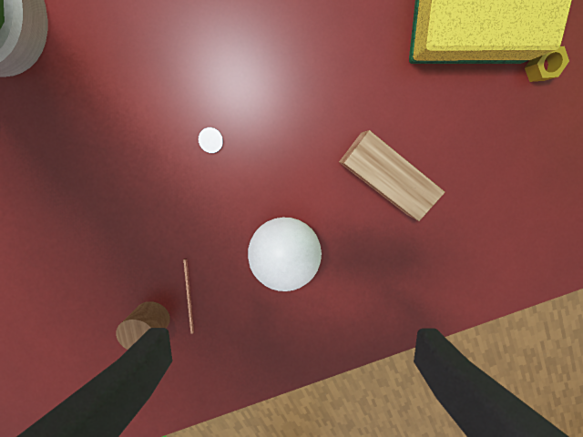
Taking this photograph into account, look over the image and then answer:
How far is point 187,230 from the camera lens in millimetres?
218

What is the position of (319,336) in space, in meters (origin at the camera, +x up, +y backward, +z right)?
(-0.118, -0.246, 0.028)

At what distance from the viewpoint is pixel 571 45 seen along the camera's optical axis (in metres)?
0.180

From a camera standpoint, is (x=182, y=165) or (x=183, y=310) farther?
(x=183, y=310)

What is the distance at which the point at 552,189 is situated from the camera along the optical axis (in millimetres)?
207

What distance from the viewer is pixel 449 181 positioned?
20.6cm

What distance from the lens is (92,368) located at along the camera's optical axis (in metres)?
0.257

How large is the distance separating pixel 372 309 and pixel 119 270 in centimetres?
24.1

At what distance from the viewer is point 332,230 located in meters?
0.217

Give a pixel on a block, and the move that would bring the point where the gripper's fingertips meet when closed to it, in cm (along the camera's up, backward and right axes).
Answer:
(391, 175), offset (8.3, -8.5, 7.4)

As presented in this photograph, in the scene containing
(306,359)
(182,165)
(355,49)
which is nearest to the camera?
(355,49)

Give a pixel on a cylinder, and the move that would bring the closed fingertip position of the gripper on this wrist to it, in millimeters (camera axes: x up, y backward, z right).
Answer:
(141, 322), offset (-39, -113, -130)

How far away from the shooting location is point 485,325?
1.124m

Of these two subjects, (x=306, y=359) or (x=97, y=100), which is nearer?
(x=97, y=100)

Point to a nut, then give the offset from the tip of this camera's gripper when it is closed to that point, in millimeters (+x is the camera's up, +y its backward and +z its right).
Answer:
(553, 68), offset (161, -81, 191)

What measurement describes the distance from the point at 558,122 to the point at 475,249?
0.117 meters

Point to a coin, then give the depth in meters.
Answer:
(210, 140), 0.196 meters

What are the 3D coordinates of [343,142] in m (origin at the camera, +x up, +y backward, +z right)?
(0.061, -0.198, 0.042)

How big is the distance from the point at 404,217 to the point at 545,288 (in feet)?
0.513

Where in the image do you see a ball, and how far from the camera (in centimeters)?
(284, 254), 16.4 centimeters

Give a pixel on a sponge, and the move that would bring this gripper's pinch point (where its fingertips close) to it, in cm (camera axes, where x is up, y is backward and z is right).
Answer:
[485,30], offset (16.9, -5.6, 12.1)

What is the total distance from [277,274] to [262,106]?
128 millimetres

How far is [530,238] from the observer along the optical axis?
21.8 cm
